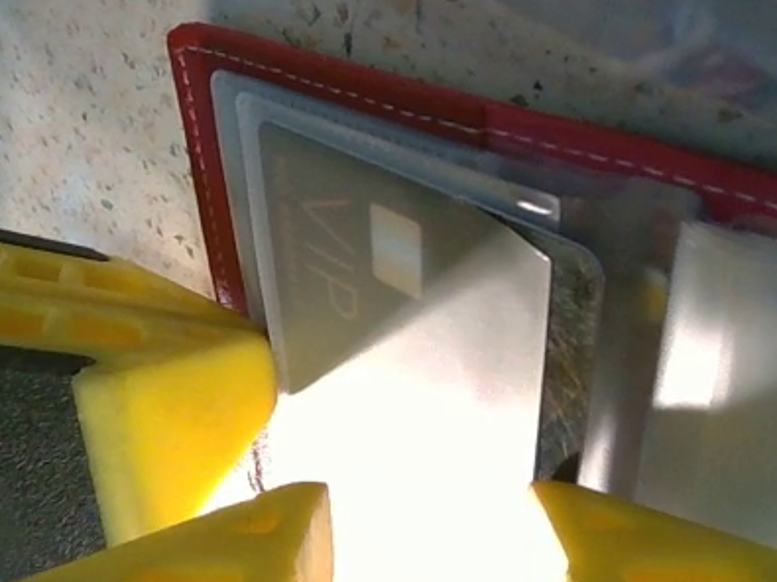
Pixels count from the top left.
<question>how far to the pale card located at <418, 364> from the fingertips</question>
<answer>2.0 centimetres</answer>
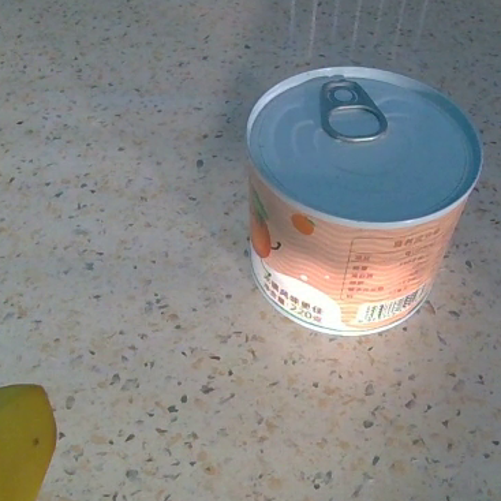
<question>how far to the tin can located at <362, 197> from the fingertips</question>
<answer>7.6 centimetres</answer>
